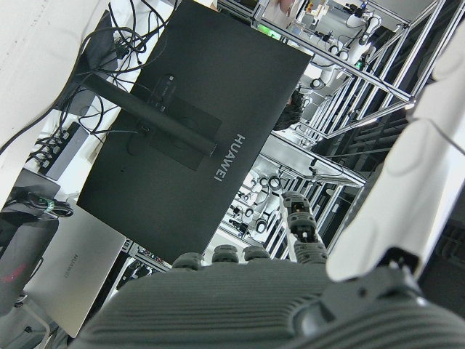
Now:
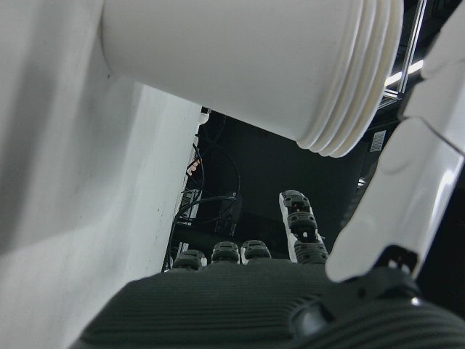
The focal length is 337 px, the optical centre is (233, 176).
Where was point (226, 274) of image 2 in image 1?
on the gripper
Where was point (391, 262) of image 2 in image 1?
on the gripper
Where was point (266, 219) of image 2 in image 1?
[194, 107]
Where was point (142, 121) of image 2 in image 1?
out of view
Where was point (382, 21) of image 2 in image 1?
out of view
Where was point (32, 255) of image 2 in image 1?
out of view
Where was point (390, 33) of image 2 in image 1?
out of view
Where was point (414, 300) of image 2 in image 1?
on the gripper
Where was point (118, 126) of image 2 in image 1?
out of view
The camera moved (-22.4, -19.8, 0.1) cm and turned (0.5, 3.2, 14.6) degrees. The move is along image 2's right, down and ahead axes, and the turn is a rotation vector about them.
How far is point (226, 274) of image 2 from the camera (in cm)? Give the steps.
Match in image 1: it moves with the camera, so can't triangulate
Estimated depth: about 9.3 cm
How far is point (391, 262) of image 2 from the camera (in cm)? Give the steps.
Match in image 1: it moves with the camera, so can't triangulate
Estimated depth: about 7.5 cm
